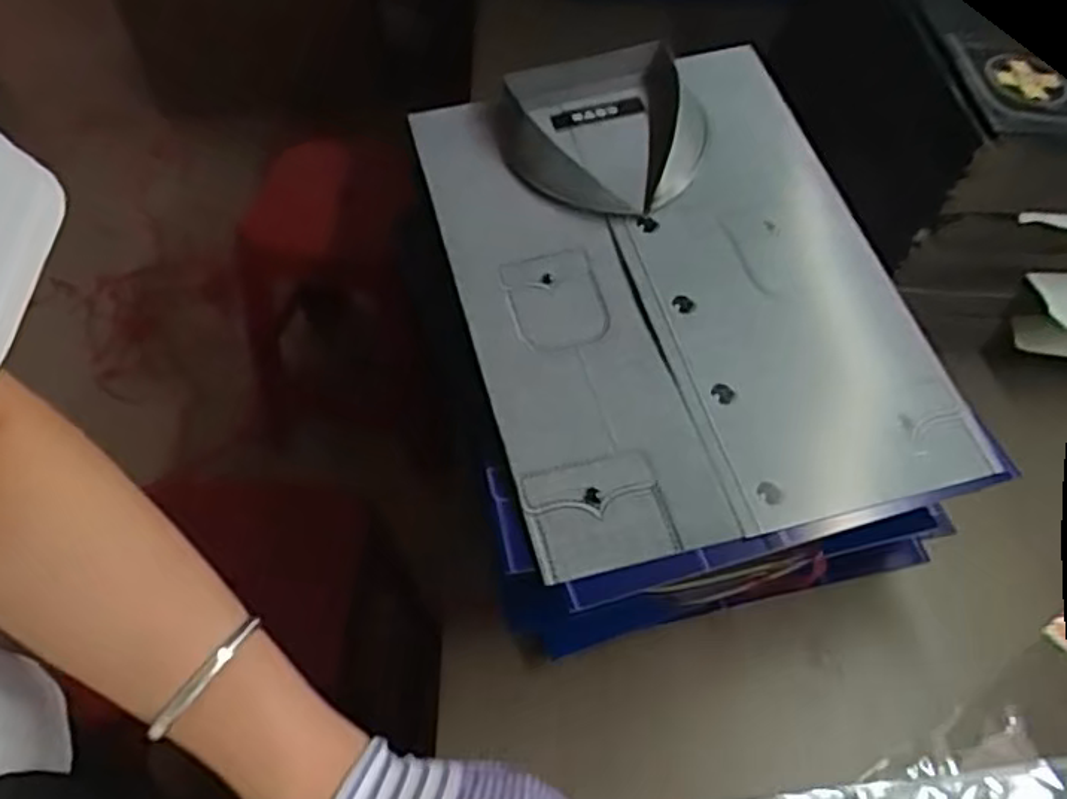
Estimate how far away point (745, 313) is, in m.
0.536
